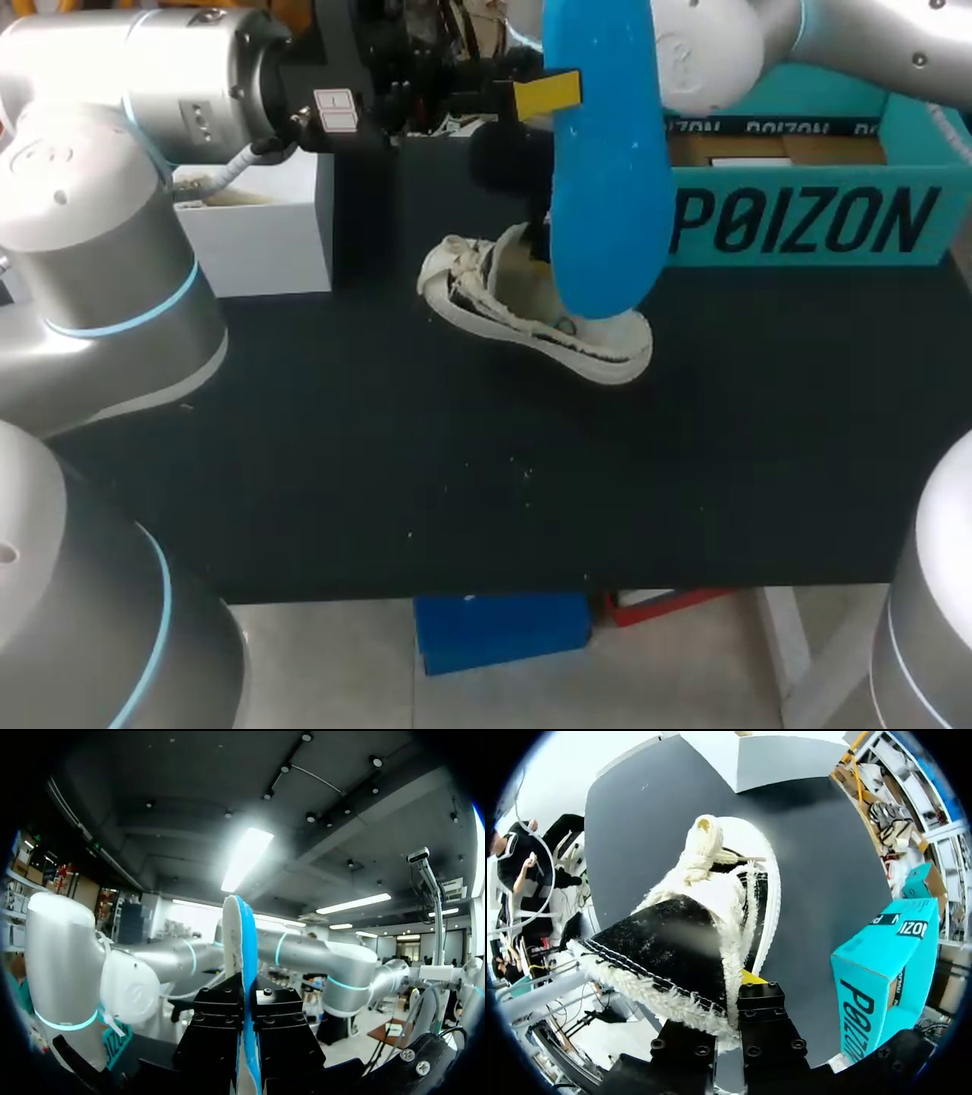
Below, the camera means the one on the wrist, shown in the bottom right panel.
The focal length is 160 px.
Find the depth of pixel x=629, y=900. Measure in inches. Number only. 10.2
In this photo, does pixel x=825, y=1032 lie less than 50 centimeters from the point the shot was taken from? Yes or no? Yes.
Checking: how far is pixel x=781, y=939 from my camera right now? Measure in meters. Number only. 0.260
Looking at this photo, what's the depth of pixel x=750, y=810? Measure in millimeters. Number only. 259
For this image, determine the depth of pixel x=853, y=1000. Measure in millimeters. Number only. 192
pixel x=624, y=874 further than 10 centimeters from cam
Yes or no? Yes.
